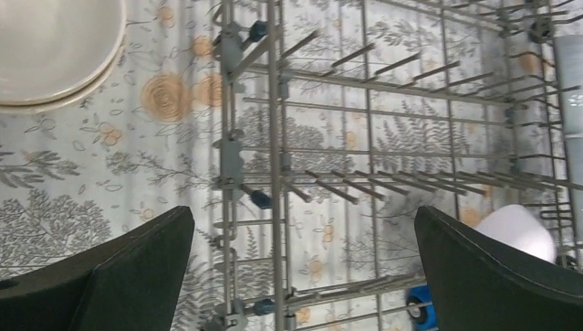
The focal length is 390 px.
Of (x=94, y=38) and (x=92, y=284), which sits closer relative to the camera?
(x=92, y=284)

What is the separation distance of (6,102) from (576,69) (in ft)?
1.60

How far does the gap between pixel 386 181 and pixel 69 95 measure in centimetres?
29.8

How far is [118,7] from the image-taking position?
0.23 m

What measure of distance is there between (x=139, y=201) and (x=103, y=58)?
0.12 m

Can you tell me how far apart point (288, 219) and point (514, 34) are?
0.43 metres

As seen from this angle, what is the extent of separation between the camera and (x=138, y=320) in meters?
0.10

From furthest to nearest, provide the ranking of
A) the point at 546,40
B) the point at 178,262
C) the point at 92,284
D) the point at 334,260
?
the point at 546,40 → the point at 334,260 → the point at 178,262 → the point at 92,284

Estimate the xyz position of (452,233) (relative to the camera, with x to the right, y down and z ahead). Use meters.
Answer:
(0.047, 0.020, 0.111)

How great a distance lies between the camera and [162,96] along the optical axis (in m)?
0.32

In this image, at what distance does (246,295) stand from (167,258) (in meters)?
0.23

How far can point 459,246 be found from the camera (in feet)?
0.34

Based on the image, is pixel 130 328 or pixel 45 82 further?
pixel 45 82

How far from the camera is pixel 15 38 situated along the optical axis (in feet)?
0.92

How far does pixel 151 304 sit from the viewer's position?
0.11 m

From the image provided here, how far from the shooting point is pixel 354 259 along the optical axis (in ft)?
1.27

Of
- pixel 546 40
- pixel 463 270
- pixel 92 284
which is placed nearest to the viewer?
pixel 92 284

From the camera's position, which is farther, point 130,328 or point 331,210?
point 331,210

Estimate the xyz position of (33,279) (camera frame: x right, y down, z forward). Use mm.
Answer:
(-52, 23, 81)

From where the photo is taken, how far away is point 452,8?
473mm

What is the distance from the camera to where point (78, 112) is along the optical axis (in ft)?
0.97

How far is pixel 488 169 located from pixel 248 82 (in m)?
0.33

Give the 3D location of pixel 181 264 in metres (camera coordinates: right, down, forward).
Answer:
(-0.038, 0.034, 0.137)
